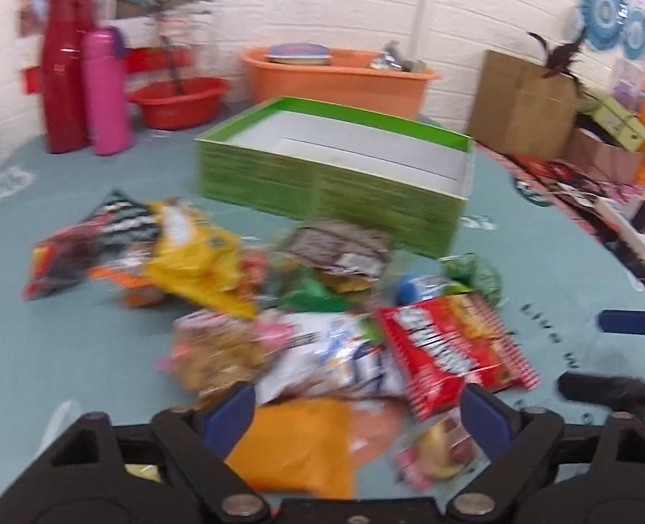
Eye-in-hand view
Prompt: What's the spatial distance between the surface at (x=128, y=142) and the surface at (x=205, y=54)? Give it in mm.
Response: Best guess: 250 mm.

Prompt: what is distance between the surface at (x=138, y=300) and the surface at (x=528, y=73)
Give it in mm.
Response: They're about 906 mm apart.

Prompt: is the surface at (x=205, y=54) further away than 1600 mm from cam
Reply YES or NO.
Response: NO

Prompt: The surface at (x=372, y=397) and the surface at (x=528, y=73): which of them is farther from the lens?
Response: The surface at (x=528, y=73).

